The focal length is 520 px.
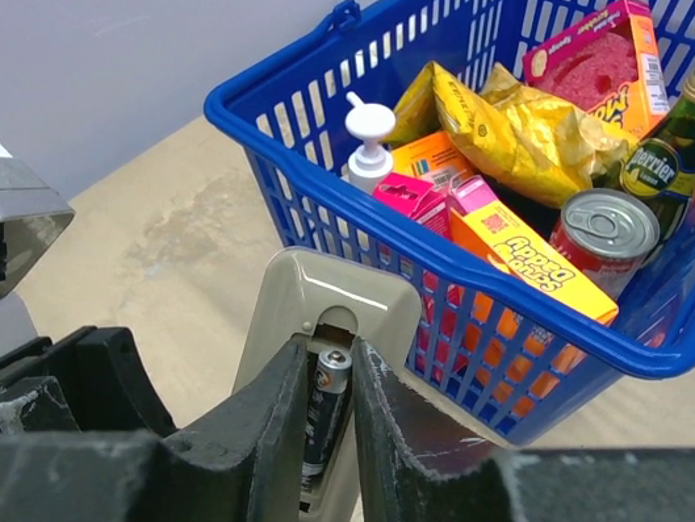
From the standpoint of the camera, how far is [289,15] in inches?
28.90

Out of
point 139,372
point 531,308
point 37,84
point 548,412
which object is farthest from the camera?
point 37,84

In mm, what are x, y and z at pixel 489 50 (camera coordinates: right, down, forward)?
(144, -214, 539)

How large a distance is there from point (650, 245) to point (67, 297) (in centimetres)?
49.3

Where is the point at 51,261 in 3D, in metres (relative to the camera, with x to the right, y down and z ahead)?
(-0.297, 0.000, 0.508)

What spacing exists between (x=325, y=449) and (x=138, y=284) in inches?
15.28

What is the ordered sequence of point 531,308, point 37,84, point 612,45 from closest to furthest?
1. point 531,308
2. point 612,45
3. point 37,84

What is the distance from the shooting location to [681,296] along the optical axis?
9.39 inches

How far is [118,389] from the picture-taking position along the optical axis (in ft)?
0.57

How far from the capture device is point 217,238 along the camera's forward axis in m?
0.52

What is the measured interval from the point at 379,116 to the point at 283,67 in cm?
7.4

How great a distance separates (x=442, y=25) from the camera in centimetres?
45.3

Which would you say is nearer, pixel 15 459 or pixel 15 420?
pixel 15 459

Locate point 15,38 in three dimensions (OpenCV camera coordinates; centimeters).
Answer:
(-31.3, -20.9, 48.4)

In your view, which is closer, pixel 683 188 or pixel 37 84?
pixel 683 188

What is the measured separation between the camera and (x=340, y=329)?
0.15 meters

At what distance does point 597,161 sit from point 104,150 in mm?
520

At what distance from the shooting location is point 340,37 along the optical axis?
0.36 meters

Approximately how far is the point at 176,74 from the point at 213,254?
26.8 centimetres

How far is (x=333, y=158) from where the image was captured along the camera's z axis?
41.9 cm

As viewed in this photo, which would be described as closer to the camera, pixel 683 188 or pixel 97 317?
pixel 683 188

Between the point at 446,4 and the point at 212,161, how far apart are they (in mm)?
297

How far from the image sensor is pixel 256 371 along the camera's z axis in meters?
0.16
